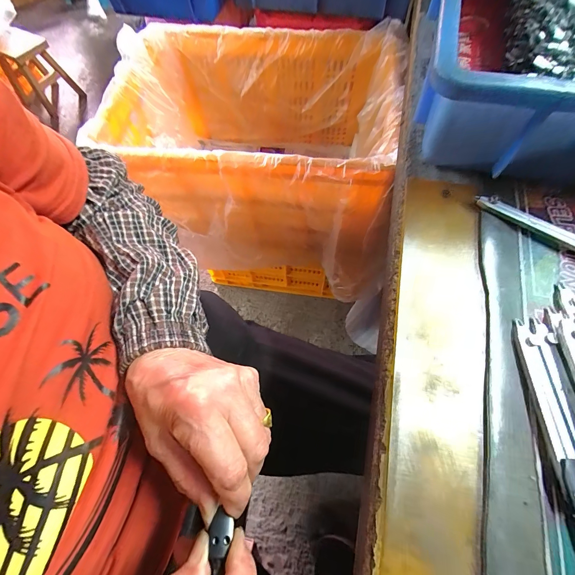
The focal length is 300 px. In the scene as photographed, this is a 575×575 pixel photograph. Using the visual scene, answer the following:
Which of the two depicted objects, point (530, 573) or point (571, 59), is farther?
point (571, 59)

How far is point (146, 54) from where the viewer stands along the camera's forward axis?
1.836 ft

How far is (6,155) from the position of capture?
0.607 feet

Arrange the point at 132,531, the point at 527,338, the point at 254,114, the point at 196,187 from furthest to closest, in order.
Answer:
the point at 254,114 → the point at 196,187 → the point at 132,531 → the point at 527,338

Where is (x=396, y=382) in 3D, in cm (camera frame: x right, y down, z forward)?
(6.4, 5.6, 17.6)

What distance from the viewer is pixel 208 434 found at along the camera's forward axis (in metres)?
0.155

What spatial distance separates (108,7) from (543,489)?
255.8cm

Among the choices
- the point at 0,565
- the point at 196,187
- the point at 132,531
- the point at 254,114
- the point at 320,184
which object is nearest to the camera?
the point at 0,565

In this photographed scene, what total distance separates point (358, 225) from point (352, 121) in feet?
0.947

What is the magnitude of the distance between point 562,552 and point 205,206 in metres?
0.560

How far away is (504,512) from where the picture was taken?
0.149 m

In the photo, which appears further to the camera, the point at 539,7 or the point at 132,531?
the point at 539,7

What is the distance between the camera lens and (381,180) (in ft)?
1.414

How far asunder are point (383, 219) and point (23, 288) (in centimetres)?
45.1

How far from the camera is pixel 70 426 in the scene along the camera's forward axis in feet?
0.561

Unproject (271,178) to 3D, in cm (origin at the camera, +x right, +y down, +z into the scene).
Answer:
(-2.4, -16.5, 44.9)

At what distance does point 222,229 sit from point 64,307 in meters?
0.383

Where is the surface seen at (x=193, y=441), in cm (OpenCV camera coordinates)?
(-4.9, 8.0, 15.5)

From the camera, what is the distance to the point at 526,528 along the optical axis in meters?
0.146

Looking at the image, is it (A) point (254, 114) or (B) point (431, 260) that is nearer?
(B) point (431, 260)

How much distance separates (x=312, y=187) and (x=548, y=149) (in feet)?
0.936

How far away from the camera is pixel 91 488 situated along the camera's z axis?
174mm

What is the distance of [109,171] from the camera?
0.901 feet
